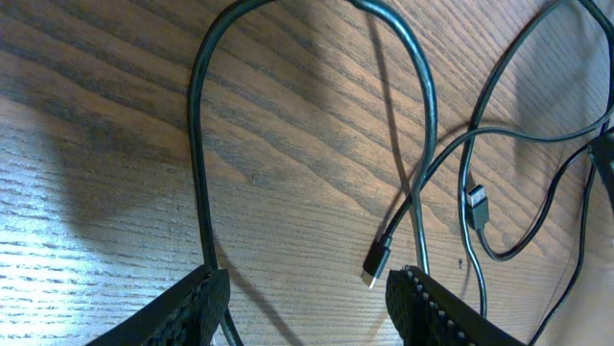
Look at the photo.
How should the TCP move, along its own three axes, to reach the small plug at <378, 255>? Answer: It's 4.2 cm right, 5.5 cm down and 7.7 cm forward in the gripper's frame.
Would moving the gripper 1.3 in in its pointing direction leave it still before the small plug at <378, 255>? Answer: yes
